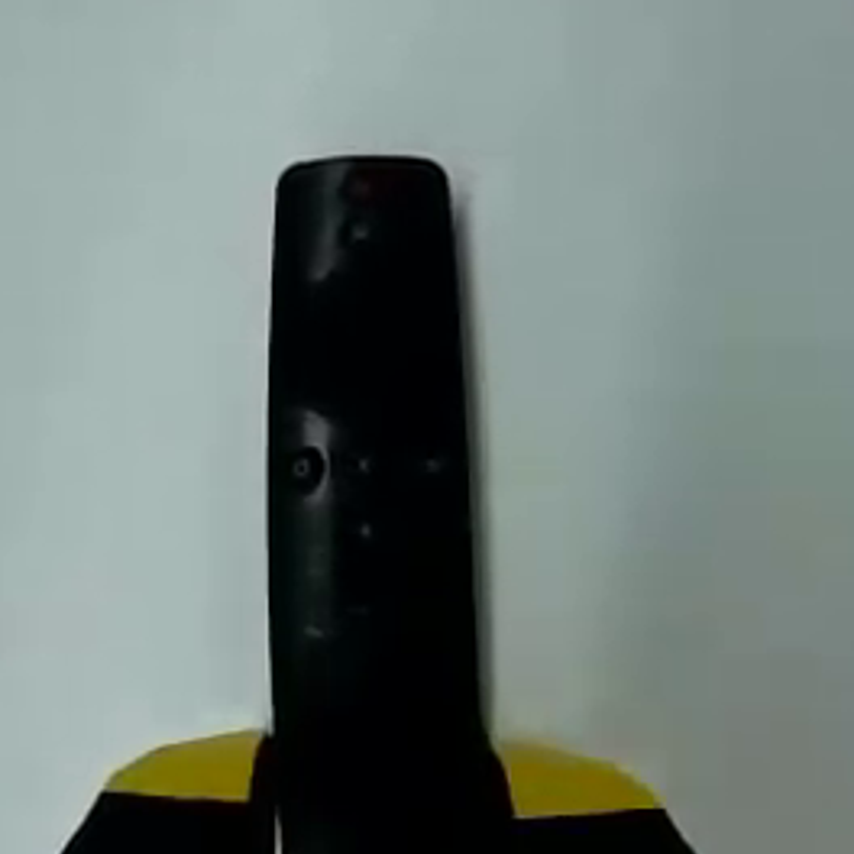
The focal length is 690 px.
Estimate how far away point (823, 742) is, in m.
0.116
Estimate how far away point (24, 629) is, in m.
0.132
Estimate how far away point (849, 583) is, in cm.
12.5
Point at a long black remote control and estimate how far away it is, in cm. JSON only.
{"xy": [380, 748], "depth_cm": 10.5}
